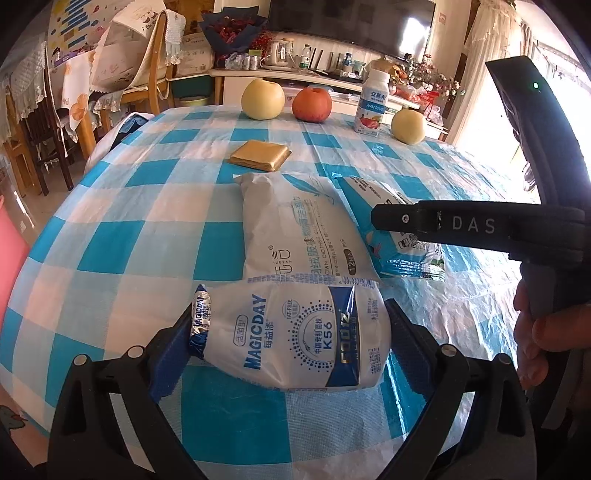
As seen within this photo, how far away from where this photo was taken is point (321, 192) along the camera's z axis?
7.46 inches

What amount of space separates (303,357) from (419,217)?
8.0 cm

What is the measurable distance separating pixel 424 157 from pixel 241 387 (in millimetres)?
472

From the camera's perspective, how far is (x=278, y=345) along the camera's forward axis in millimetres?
87

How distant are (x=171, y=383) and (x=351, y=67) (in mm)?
1864

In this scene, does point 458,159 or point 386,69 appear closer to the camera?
point 458,159

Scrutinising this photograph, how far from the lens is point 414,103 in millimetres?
1251

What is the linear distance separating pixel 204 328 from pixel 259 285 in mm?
32

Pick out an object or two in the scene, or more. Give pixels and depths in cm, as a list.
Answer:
- puffy white-and-blue MAGICDAY pouch (291, 332): 9.0 cm
- checked tablecloth (110, 236): 15.0 cm

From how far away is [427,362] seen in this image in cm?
6.3

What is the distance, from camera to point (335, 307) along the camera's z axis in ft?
0.32

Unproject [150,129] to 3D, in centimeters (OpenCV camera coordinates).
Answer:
(-25.6, -20.3, 31.5)

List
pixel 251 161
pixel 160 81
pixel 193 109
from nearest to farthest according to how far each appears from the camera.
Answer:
pixel 251 161 < pixel 193 109 < pixel 160 81

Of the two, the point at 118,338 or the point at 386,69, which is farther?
the point at 386,69

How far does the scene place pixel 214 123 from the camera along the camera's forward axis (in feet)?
1.13

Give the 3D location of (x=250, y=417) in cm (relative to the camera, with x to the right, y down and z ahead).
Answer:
(-2.1, 9.0, 8.8)

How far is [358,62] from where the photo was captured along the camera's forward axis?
125.4cm

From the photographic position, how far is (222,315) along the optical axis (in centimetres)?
9.3
